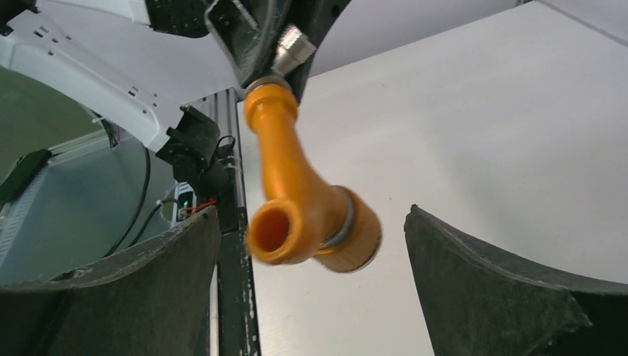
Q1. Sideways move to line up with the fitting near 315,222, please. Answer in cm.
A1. 0.1 cm right

